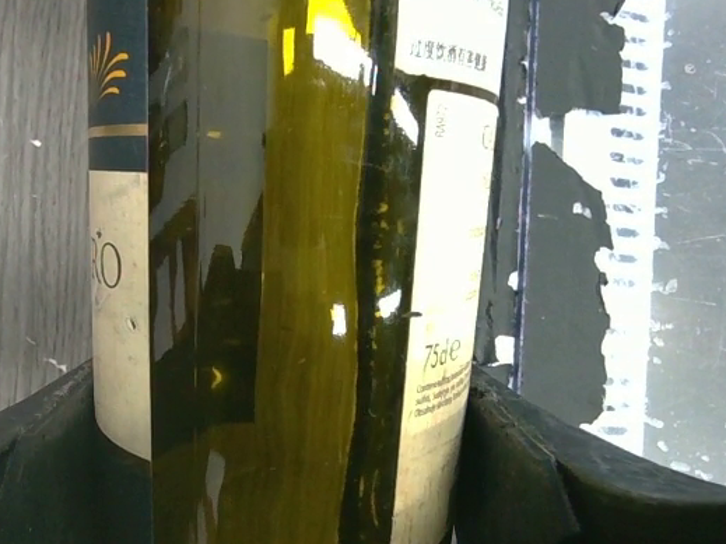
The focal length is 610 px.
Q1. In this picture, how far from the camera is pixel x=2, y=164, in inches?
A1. Roughly 7.8 inches.

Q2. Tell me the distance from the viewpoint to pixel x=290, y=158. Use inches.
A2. It's 3.2 inches away.

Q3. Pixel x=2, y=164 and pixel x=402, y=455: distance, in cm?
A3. 18.1 centimeters or so.

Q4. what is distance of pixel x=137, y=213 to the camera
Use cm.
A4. It's roughly 8.3 centimeters from the lens.

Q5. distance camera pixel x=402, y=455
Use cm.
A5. About 9.3 centimeters from the camera.

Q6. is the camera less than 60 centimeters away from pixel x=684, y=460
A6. Yes.

